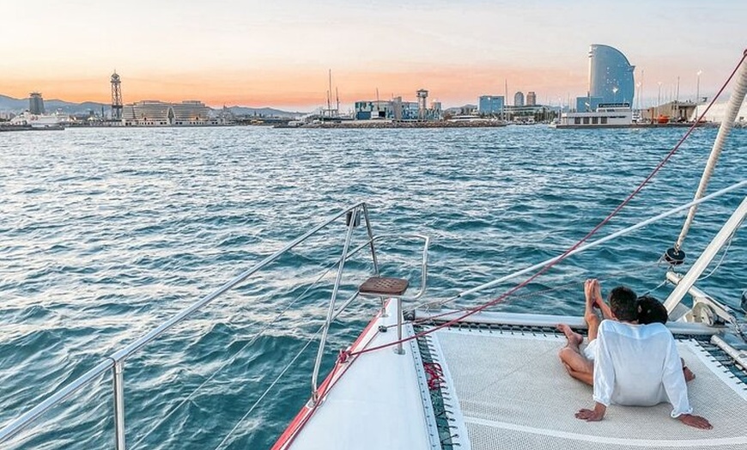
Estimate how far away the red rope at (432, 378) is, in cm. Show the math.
Opposite edges: (431, 362), (437, 389)
Actual size: about 18.1 cm
Size in pixels = sqrt((437 - 431)^2 + (389 - 362)^2) = 28 px
Focal length: about 550 px
Distance from the camera = focal length * actual size / size in pixels = 550 * 18.1 / 28 = 355.5 cm
